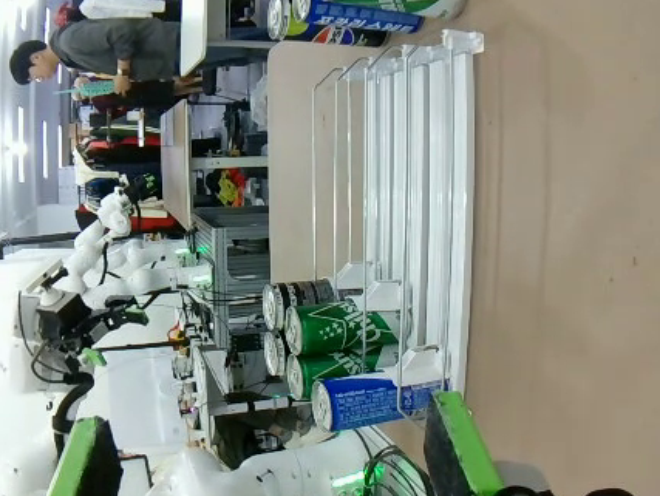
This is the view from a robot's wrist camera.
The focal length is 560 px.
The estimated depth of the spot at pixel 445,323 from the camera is 55.9 cm.
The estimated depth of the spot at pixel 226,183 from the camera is 422.6 cm.
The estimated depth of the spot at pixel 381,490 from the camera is 102.3 cm.
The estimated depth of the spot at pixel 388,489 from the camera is 101.1 cm.
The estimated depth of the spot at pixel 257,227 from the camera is 275.1 cm.
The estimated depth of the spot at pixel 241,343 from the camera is 296.2 cm.
